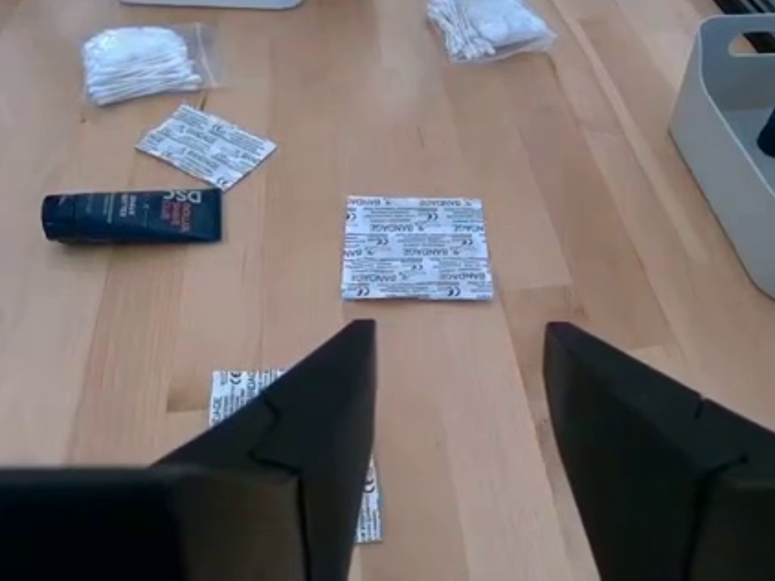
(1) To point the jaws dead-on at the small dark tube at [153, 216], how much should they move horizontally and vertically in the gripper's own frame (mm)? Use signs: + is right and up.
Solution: -170, -56
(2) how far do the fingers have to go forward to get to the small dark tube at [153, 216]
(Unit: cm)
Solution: 25.9
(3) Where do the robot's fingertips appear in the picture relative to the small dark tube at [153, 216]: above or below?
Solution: below
